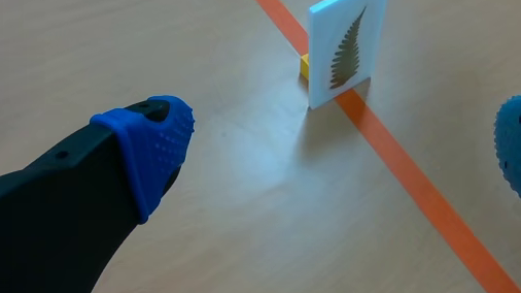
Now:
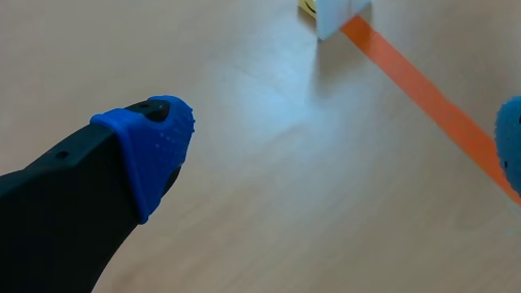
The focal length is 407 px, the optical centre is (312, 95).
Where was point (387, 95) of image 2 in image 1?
[370, 166]
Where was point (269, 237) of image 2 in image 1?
[243, 290]
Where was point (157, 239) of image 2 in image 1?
[137, 279]
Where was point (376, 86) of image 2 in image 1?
[361, 156]
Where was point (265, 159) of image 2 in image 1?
[250, 213]
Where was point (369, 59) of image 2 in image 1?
[359, 132]
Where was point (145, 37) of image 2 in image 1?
[156, 84]
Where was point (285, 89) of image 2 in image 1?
[277, 149]
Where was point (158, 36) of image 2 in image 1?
[167, 84]
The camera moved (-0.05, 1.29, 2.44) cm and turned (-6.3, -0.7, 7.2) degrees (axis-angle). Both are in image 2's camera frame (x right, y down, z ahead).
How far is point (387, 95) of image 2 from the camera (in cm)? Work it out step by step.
Same point in image 1: (370, 166)
Lens distortion: small
With the camera's turn undone = (370, 166) rotated by (6.3, 0.7, -7.2) degrees = (380, 113)
Disparity in y = 113 − 95 = 18 px
Pixels from centre = 113 − 95 = 18 px
Depth = (focal length × move down − pixels from centre × move ahead) ÷ disparity = (407 × 1.29 − 18 × 2.44) ÷ 18 = (525.03 − 43.92) ÷ 18 = 481.11 ÷ 18 = 26.7 cm
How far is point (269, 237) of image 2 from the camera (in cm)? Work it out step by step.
Same point in image 1: (243, 290)
Lens distortion: small
With the camera's turn undone = (243, 290) rotated by (6.3, 0.7, -7.2) degrees = (272, 244)
Disparity in y = 244 − 237 = 7 px, too small to triangulate
Estimated depth ≈ 22.7 cm
